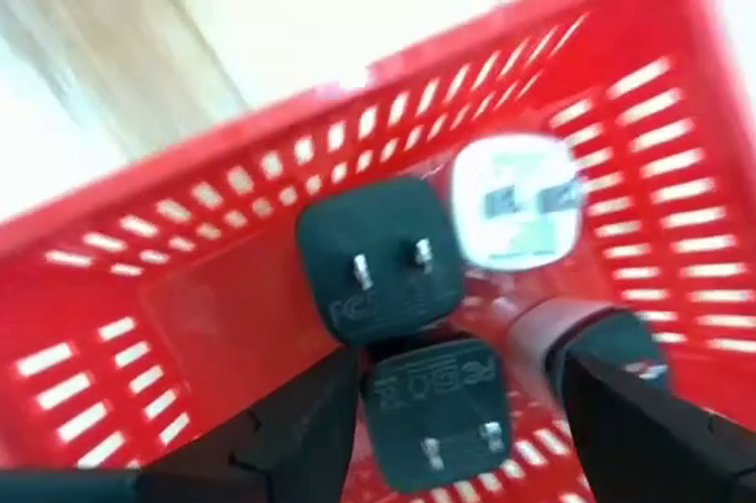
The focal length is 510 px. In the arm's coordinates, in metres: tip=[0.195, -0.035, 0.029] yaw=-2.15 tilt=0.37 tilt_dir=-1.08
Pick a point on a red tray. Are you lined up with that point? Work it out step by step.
Red tray: at (150, 296)
Going straight down, the gripper lands at: (465, 369)
Offset right in the picture ≈ -0.074 m
Offset up in the picture ≈ 0.014 m
Picture right, in the arm's axes = (cos(yaw), sin(yaw)) = (cos(-2.15), sin(-2.15)) = (-0.547, -0.837)
Picture up, in the arm's axes = (-sin(yaw), cos(yaw)) = (0.837, -0.547)
Move = offset right · picture right + offset up · picture up = -0.074 · (-0.547, -0.837) + 0.014 · (0.837, -0.547) = (0.052, 0.054) m
New position = tip + move = (0.195, -0.035) + (0.052, 0.054) = (0.247, 0.019) m
Length of the move = √(0.052² + 0.054²) = 0.075 m
Lined up (within 0.02 m)? 0.075 ≥ 0.02, so no
